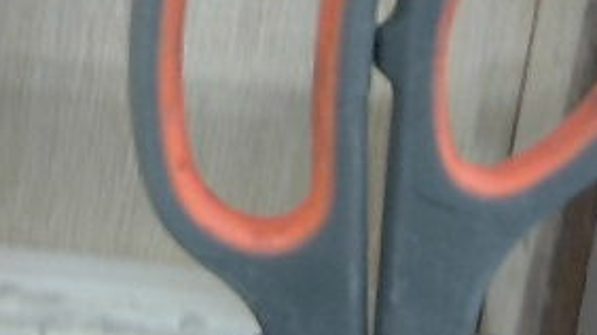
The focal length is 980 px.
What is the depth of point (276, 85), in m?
0.273
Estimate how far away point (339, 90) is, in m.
0.136
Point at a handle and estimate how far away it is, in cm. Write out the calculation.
Position in the image: (297, 261)
Opposite edges: (131, 100), (367, 120)
Apparent size = sqrt((367 - 131)^2 + (120 - 100)^2) = 237 px
Actual size: about 3.4 cm
Depth = focal length * actual size / apparent size = 980 * 3.4 / 237 = 14.1 cm
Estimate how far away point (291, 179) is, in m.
0.277
